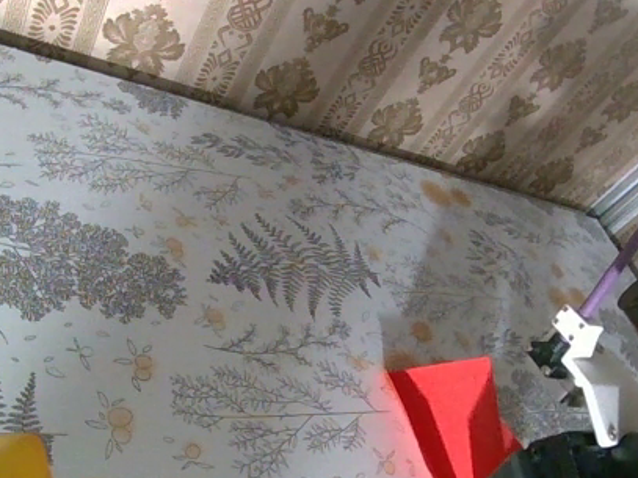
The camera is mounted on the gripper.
How far back from the lens is the paper plane at pixel (455, 409)?
Answer: around 41.7 cm
The surface at (568, 58) is how far from the camera?
Answer: around 66.8 cm
Looking at this photo, what's the depth of the surface at (234, 350)?
Answer: around 39.3 cm
